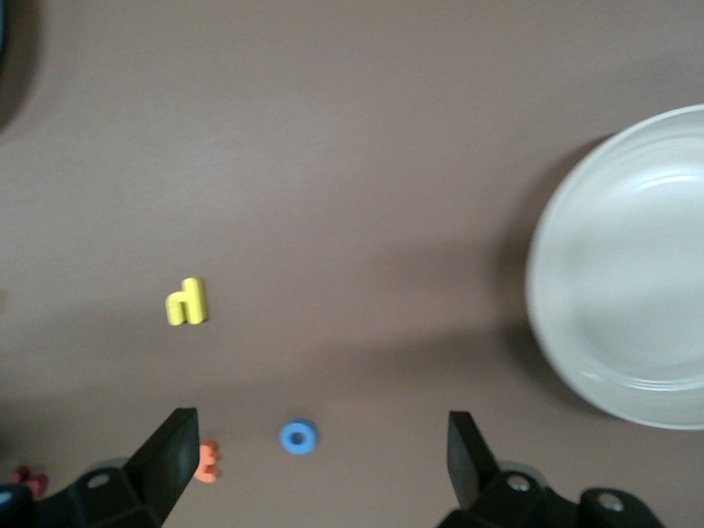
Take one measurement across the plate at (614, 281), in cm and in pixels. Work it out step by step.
Actual span ≈ 17.6 cm
Edge pixels: (615, 135), (615, 415)
Apparent span = 415 - 135 = 280 px
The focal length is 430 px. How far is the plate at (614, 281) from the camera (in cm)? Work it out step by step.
Depth = focal length · actual span / apparent span = 430 · 17.6 / 280 = 27.0 cm
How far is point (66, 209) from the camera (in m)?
0.307
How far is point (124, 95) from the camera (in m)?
0.290
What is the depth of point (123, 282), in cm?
31.2
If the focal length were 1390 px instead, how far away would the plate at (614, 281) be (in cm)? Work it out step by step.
Depth = focal length · actual span / apparent span = 1390 · 17.6 / 280 = 87.4 cm
